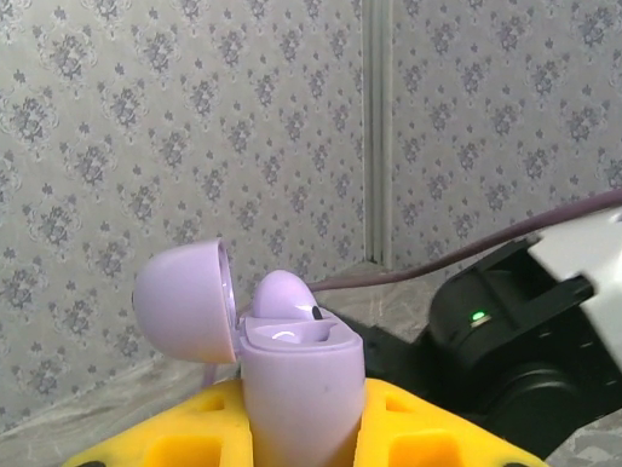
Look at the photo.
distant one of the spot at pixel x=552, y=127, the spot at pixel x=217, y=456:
the spot at pixel x=552, y=127
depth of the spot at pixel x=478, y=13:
29.8 inches
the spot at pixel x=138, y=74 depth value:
24.2 inches
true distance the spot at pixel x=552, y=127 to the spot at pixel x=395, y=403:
29.9 inches
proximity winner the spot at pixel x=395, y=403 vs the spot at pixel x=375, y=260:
the spot at pixel x=395, y=403
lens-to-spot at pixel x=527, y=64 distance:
28.7 inches
